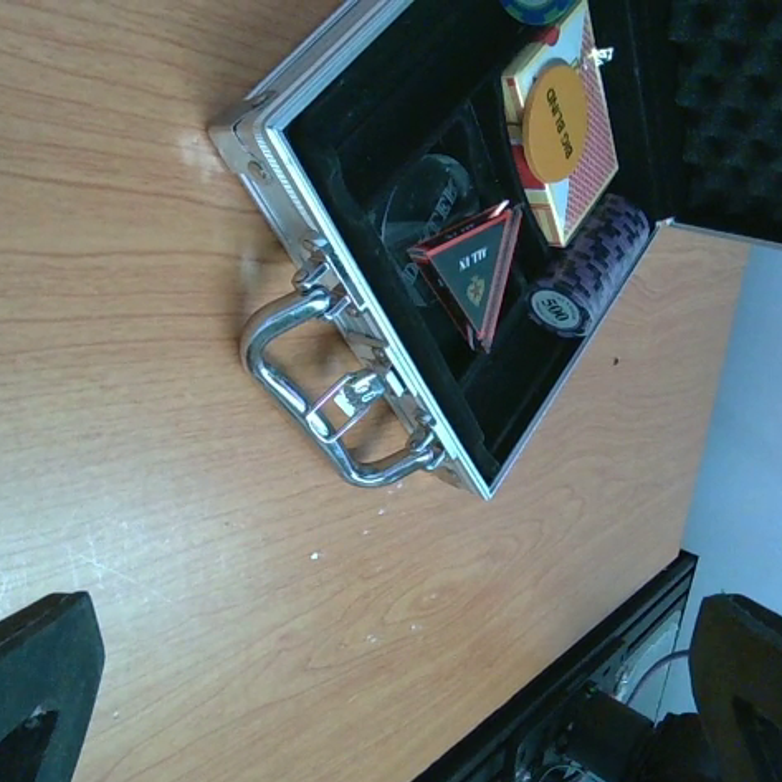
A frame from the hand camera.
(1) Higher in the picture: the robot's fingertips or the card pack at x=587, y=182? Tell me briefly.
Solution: The card pack at x=587, y=182 is higher in the picture.
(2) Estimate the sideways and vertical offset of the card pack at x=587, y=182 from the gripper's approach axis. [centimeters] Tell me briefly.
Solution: Move 9.6 cm to the right and 3.5 cm up.
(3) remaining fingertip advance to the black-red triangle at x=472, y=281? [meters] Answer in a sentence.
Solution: The axial distance from the jaws to the black-red triangle at x=472, y=281 is 0.204 m.
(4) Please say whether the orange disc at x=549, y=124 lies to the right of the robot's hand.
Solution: Yes
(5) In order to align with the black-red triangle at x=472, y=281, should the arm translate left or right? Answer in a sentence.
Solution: Horizontally, the black-red triangle at x=472, y=281 is offset from the gripper to the right.
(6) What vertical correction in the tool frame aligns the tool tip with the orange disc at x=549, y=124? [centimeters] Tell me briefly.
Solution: It's 6.2 cm up.
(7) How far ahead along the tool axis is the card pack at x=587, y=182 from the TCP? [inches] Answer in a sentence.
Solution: The approach-axis offset between the TCP and the card pack at x=587, y=182 is 10.5 in.
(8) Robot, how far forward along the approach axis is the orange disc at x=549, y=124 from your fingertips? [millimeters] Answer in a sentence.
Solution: The approach-axis offset between the TCP and the orange disc at x=549, y=124 is 231 mm.
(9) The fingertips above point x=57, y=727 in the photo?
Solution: Yes.
